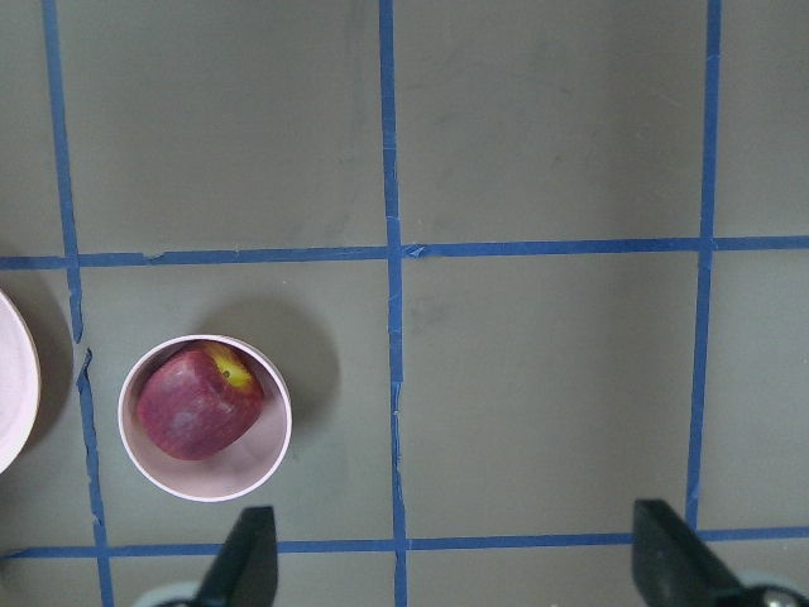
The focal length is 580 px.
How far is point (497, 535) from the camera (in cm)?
48.1
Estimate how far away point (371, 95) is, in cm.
43.0
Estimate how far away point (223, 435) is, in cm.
41.2
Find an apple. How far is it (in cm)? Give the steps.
Pixel: (200, 401)
Edge pixels: (170, 358), (228, 445)
Apparent span = √((228 − 170)² + (445 − 358)²) = 105 px
True span ≈ 7.5 cm
Depth = focal length × true span ÷ apparent span = 580 × 7.5 ÷ 105 = 41.4 cm
